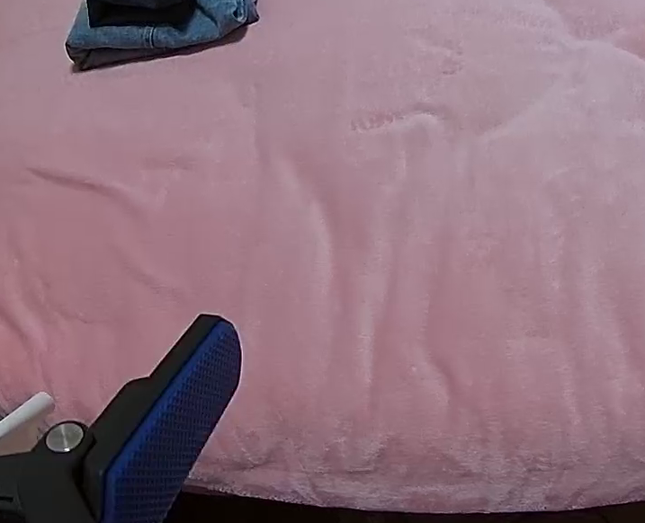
Query: Estimate depth: the spot at <21, 125>. Use millimetres. Number only.
Result: 646
Query: For the log: distance between the spot at <564, 379> and the spot at <585, 334>? Use millimetres. Number only.
Result: 38
Query: Tell me if the spot at <564, 379> is nearer to the camera than 600 millimeters. True or false?
Result: true
Query: The spot at <314, 465> and the spot at <246, 138>: how much farther off is the second one? Use millimetres. Number only.
Result: 119
Query: Please report the distance between the lens and the spot at <301, 124>. Use millimetres. Number only.
Result: 522
